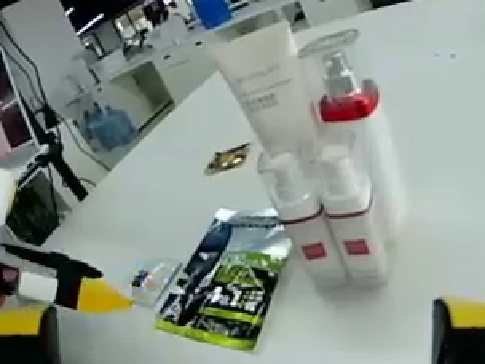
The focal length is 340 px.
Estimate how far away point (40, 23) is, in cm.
361.6
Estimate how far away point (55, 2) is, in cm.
376.6
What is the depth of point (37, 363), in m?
0.065
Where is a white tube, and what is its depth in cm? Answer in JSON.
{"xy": [259, 64], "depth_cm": 21.3}
